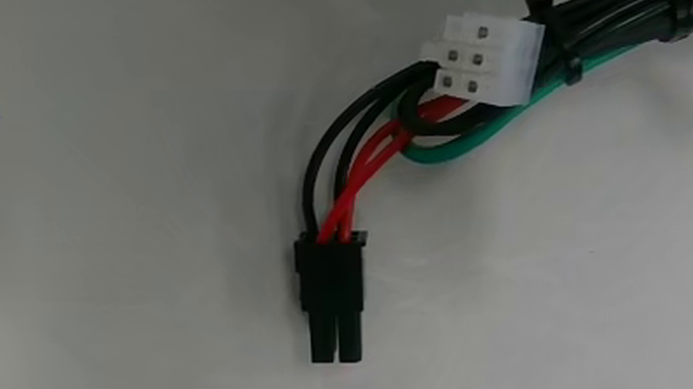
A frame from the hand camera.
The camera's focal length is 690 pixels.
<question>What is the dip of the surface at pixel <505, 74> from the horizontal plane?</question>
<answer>41°</answer>
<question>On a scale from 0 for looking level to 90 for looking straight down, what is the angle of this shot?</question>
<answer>78°</answer>
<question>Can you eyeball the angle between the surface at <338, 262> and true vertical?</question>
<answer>81°</answer>
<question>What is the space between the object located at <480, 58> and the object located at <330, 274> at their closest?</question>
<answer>34 mm</answer>
